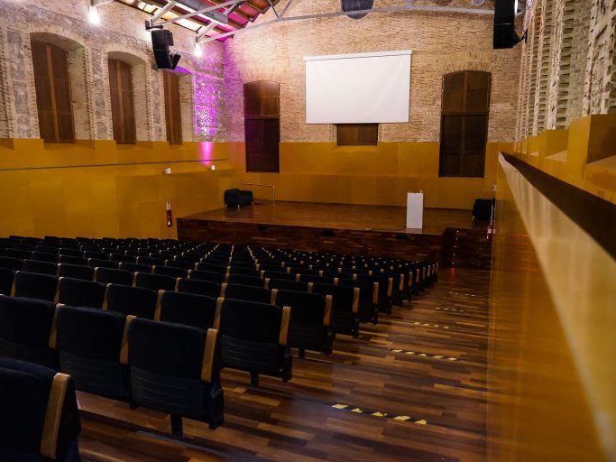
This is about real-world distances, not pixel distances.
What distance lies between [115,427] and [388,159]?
14.1 meters

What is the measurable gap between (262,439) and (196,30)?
626 inches

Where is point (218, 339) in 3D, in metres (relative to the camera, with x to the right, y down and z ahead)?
(-0.55, 0.67, 2.85)

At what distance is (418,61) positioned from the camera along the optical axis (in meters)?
15.3

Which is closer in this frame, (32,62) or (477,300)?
(477,300)

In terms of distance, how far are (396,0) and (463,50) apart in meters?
2.75

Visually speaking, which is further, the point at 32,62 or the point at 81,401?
the point at 32,62

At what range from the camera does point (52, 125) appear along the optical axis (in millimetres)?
11812

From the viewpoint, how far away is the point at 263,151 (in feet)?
58.8

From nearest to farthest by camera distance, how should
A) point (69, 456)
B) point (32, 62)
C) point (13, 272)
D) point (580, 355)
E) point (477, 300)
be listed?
point (580, 355), point (69, 456), point (13, 272), point (477, 300), point (32, 62)

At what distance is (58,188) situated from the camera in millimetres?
10703

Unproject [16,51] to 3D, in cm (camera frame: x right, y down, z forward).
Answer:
(-641, -395, 1037)

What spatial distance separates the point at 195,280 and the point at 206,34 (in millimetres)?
14260

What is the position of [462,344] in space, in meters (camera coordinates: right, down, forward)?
(1.76, 1.29, 5.19)

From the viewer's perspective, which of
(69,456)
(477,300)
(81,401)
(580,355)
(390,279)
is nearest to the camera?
(580,355)

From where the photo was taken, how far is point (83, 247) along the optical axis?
7517 millimetres

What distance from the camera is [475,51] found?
14692mm

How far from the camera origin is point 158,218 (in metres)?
12.8

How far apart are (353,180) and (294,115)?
10.8 feet

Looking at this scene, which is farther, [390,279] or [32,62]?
[32,62]

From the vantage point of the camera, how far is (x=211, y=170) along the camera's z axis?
16.4 m

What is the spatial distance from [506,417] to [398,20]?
53.3 feet

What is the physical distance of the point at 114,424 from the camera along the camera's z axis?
3127 mm
